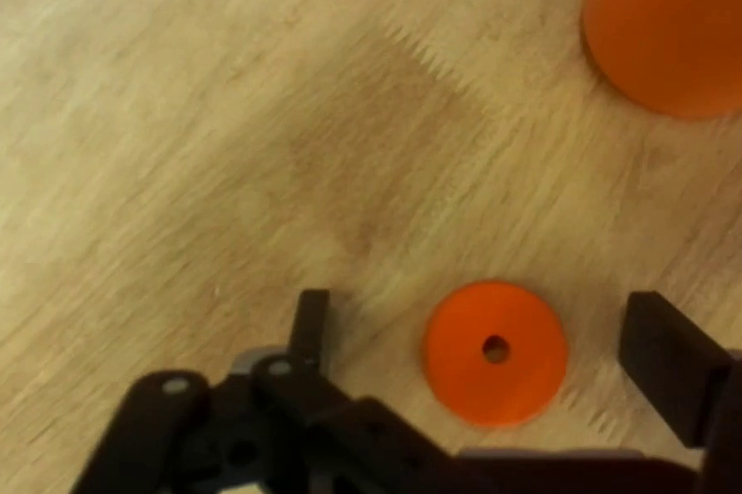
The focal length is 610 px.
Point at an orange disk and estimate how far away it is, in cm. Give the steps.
Pixel: (462, 358)
Endpoints: (432, 312), (555, 394)
Apparent span = √((555 − 432)² + (394 − 312)²) = 148 px
True span ≈ 3.7 cm
Depth = focal length × true span / apparent span = 610 × 3.7 / 148 = 15.2 cm
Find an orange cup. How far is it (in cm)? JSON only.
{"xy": [729, 26], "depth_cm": 11.3}
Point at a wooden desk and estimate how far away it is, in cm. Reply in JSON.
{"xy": [116, 235], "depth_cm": 16.9}
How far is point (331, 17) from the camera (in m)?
0.18
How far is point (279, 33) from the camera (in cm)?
17.5
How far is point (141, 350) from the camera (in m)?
0.17
